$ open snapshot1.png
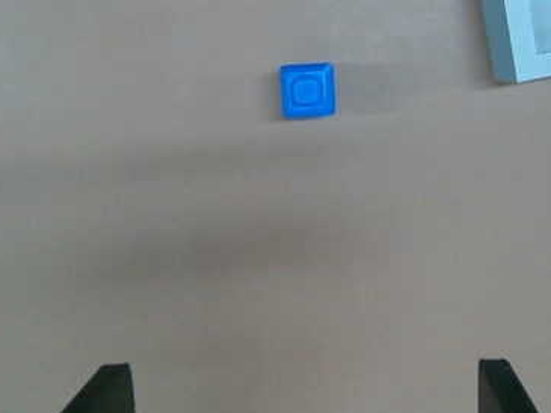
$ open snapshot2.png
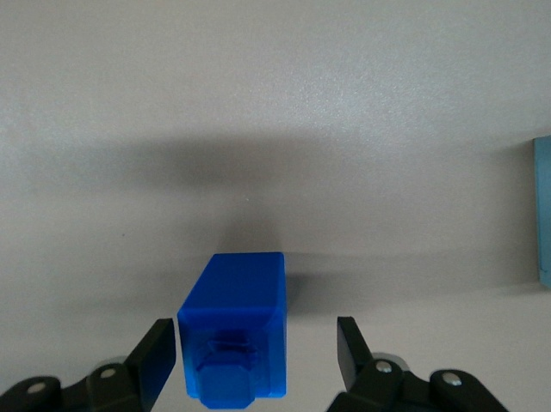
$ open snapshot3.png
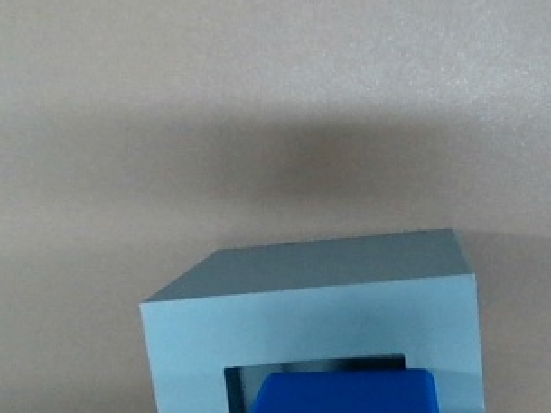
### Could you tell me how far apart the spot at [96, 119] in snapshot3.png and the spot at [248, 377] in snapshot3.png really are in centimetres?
12.3 cm

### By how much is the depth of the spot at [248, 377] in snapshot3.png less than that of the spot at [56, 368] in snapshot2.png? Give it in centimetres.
3.1 cm

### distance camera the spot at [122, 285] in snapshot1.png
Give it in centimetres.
62.9 cm

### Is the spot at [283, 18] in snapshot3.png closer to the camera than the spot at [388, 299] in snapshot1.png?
Yes

